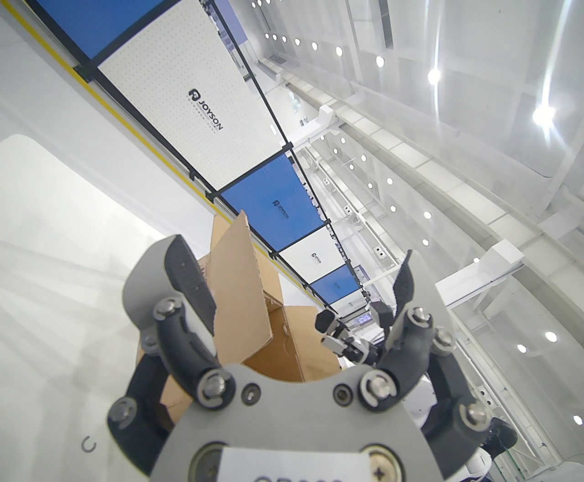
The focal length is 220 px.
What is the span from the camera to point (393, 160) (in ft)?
29.371

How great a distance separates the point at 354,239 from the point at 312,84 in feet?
25.939

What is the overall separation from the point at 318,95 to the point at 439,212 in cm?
752.2

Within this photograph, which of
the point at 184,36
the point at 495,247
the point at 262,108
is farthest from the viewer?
the point at 495,247

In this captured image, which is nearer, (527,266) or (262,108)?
(262,108)

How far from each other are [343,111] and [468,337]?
10.568m

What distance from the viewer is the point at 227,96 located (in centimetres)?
200.3

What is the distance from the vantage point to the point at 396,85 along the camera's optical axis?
7.950 metres

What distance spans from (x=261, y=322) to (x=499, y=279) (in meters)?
8.969

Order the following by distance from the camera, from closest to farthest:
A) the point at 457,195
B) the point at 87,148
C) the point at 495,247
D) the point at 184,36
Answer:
the point at 87,148 < the point at 184,36 < the point at 495,247 < the point at 457,195

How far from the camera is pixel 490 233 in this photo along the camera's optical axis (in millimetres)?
6851

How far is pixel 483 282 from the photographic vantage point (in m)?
6.617

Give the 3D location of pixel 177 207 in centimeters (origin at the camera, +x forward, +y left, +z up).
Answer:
(194.1, 108.2, 30.4)

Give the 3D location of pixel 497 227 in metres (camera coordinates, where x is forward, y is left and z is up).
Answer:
(6.600, -6.366, 0.440)

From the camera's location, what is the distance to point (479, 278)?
6709 mm

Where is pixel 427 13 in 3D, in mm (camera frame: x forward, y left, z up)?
(5641, -3768, 6607)

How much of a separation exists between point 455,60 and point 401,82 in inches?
82.11

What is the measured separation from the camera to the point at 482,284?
6.604 meters

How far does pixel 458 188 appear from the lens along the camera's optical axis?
24.164 ft

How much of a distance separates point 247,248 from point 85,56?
2.465m

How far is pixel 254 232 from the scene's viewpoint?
3.323m

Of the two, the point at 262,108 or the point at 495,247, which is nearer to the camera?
the point at 262,108
